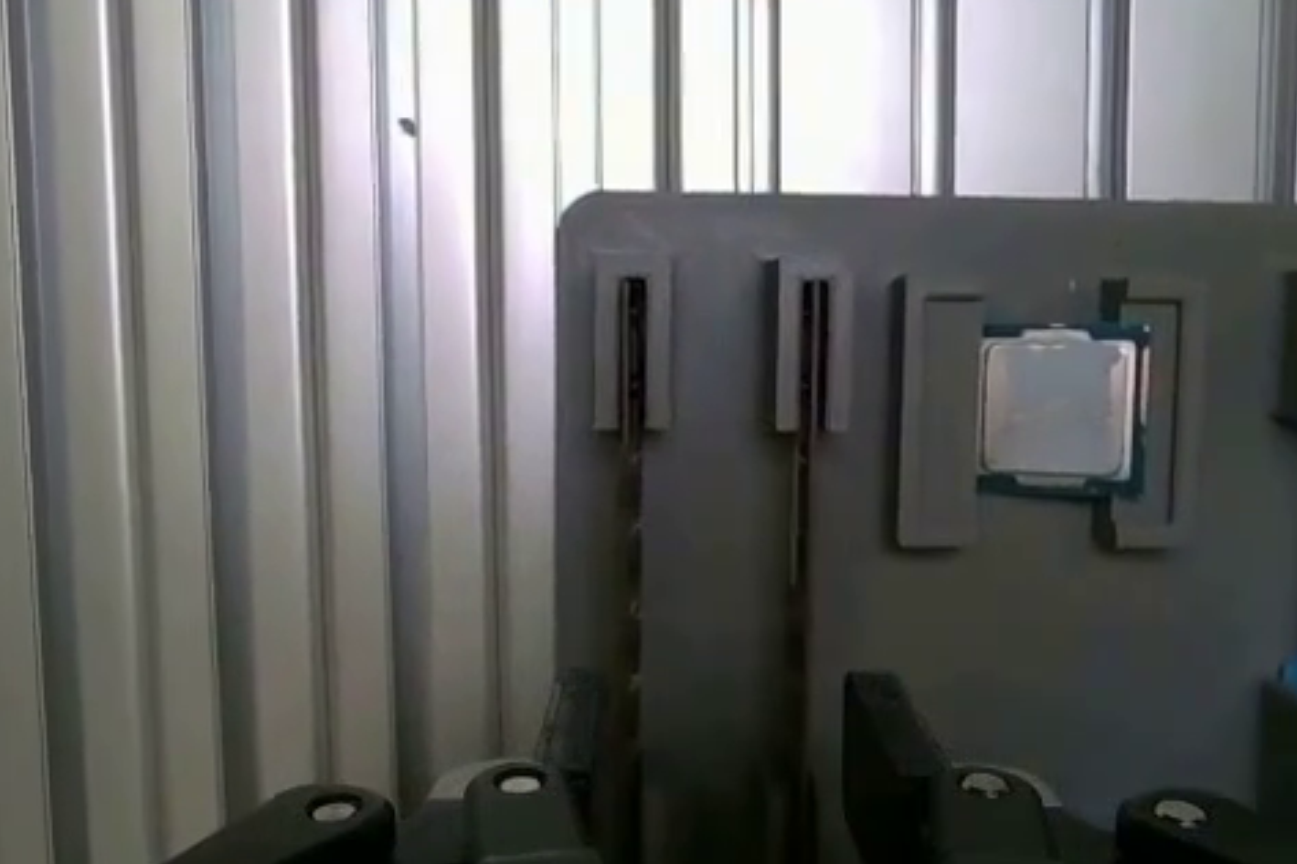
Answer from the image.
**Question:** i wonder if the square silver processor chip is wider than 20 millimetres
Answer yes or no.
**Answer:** yes

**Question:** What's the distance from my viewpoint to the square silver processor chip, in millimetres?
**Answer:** roughly 228 millimetres

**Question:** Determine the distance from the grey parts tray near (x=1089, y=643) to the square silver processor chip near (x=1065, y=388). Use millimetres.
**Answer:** roughly 59 millimetres

